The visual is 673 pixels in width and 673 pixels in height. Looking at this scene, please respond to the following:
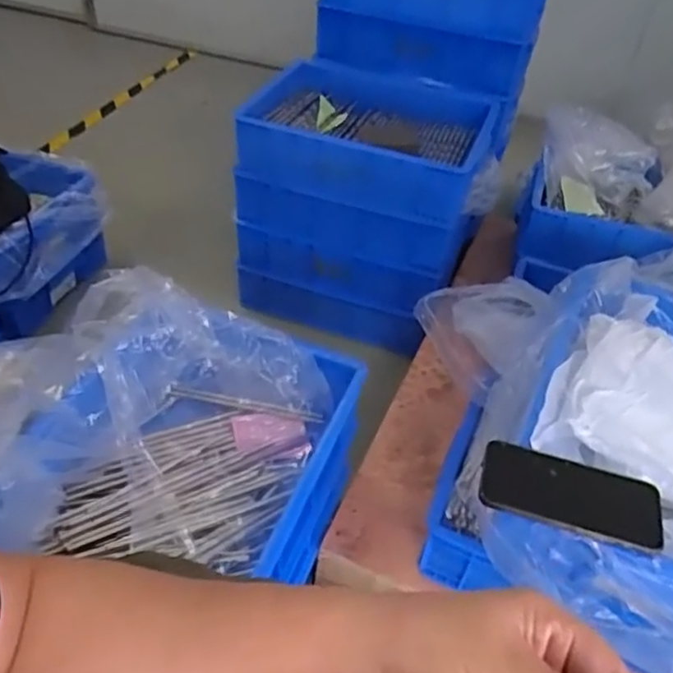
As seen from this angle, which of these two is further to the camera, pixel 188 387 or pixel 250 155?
pixel 250 155

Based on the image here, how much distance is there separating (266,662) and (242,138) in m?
0.924

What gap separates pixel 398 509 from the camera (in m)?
0.899

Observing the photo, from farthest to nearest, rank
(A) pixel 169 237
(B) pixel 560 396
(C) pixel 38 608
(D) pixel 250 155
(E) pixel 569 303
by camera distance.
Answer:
(A) pixel 169 237 → (D) pixel 250 155 → (E) pixel 569 303 → (B) pixel 560 396 → (C) pixel 38 608

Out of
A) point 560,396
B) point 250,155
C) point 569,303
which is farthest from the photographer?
point 250,155

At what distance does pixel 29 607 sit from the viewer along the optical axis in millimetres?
354

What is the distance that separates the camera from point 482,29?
110.5 centimetres

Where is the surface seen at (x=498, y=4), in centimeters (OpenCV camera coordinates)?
(26.7, -54.9, 106.7)

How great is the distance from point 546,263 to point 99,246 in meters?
0.851

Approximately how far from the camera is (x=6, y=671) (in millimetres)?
336

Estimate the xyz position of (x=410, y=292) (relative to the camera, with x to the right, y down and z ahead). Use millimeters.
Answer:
(136, -81, 1199)

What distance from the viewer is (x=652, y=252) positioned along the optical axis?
1.075 metres

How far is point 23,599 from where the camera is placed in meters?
0.357

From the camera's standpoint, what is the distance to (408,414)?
104.9 cm

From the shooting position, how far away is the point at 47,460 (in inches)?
24.66

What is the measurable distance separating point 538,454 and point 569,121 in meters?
0.748

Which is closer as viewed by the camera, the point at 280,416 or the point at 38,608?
the point at 38,608

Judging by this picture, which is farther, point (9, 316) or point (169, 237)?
point (169, 237)

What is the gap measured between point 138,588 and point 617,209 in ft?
3.474

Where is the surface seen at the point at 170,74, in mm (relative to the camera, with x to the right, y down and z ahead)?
(-519, -821, 2021)

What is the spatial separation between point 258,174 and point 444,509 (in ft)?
2.116

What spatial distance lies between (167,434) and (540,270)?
71.1 centimetres

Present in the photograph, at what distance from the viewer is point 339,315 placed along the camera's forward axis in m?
1.292
